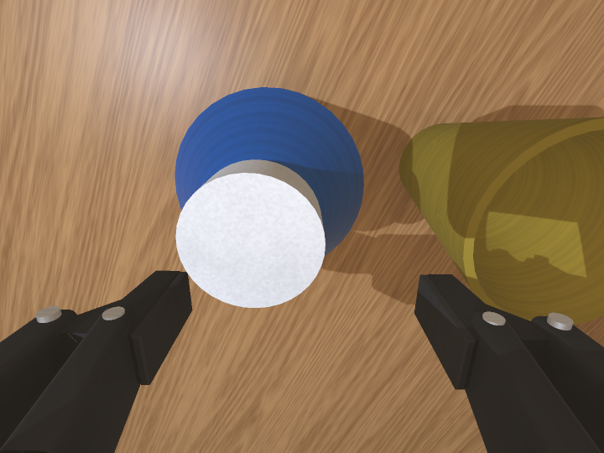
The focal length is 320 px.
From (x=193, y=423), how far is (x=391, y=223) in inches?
9.55

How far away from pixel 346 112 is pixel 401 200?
0.211ft

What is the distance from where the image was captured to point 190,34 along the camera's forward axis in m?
0.170

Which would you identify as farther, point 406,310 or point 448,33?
point 406,310

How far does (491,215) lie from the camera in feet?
0.552

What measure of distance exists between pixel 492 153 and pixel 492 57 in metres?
0.110

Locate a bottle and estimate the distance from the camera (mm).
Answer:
[264,204], 62 mm

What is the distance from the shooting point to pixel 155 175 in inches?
7.82

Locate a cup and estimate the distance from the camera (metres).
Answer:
(525, 218), 0.151 metres

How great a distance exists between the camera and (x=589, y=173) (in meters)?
0.122

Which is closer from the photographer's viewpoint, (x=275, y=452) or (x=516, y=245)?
(x=516, y=245)

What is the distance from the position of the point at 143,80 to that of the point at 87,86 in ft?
0.105

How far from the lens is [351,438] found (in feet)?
0.951

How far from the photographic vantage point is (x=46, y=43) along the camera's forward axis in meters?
0.171

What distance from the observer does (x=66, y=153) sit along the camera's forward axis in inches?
7.62

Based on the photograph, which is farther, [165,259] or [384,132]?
[165,259]

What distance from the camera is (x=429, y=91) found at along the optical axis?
0.181 metres

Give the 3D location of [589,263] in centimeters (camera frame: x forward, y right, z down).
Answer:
(11.9, 10.6, 1.4)

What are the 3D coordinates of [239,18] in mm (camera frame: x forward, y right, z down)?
(167, -32, -108)
